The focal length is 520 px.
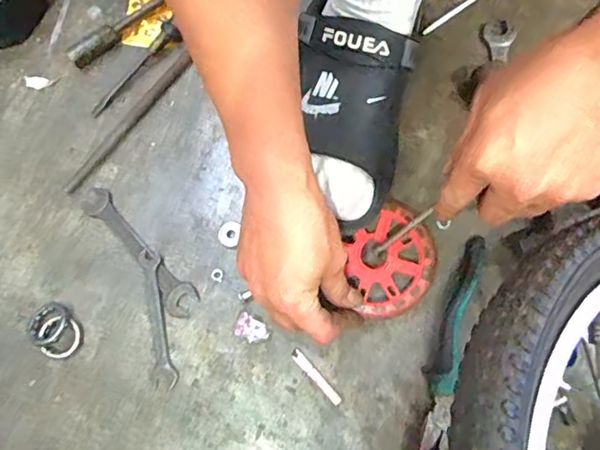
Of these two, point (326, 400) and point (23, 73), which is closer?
point (326, 400)

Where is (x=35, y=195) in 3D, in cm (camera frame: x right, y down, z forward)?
(-24.5, -2.7, 48.1)

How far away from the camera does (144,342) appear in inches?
17.70

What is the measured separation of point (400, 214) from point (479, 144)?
0.498ft

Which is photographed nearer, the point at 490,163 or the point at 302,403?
the point at 490,163

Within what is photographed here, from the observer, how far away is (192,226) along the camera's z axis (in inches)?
18.79

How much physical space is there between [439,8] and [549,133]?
0.270 meters

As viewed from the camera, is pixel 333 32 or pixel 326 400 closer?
pixel 333 32

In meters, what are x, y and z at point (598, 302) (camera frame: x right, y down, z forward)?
(0.184, 0.048, 0.320)

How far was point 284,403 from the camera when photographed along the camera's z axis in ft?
1.436

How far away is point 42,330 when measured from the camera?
444mm

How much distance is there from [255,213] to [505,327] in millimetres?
176

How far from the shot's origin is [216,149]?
491mm

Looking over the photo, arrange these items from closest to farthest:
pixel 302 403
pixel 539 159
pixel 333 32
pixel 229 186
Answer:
pixel 539 159 < pixel 333 32 < pixel 302 403 < pixel 229 186

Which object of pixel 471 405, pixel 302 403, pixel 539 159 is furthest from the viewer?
pixel 302 403

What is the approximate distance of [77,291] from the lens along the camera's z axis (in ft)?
1.517

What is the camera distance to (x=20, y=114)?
504mm

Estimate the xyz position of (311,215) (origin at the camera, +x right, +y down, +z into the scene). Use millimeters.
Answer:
(8, -7, 354)

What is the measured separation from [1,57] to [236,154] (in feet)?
1.052

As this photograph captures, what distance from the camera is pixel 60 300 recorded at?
0.460 meters

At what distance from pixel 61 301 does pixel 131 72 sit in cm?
22.7

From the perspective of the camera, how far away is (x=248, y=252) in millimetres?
385

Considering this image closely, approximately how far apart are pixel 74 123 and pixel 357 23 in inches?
11.21
